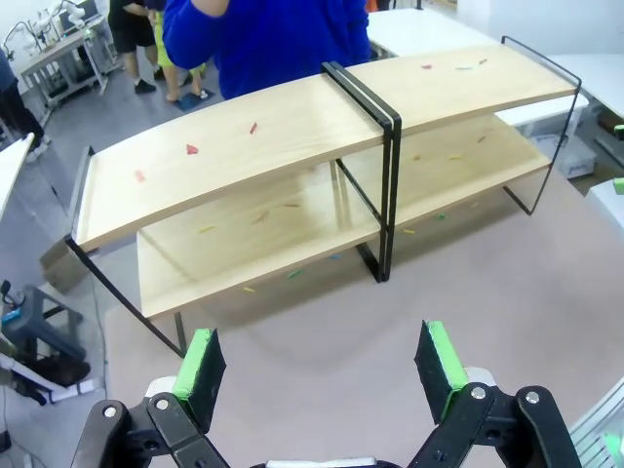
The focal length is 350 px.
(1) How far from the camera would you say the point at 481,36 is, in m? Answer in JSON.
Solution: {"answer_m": 1.400}
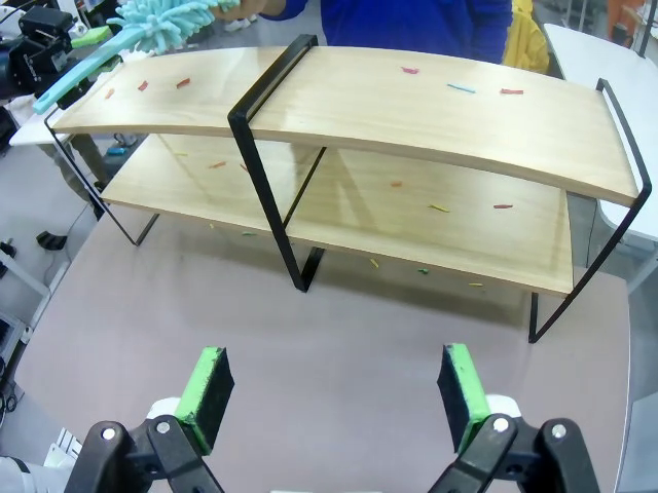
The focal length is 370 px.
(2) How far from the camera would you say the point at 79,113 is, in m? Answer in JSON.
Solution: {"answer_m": 0.478}
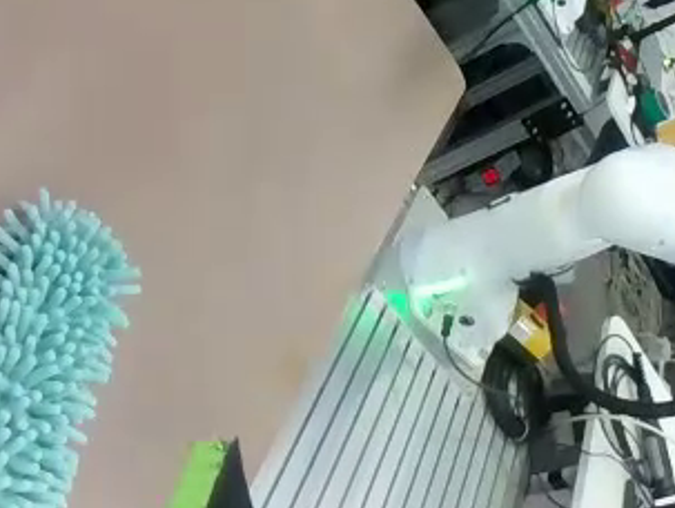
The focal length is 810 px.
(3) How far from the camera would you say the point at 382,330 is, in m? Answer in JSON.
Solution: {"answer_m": 1.038}
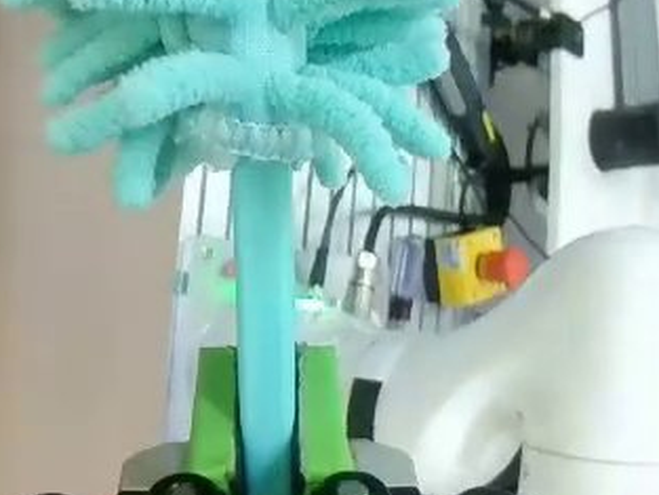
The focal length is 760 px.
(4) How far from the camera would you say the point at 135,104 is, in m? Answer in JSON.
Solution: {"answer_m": 0.097}
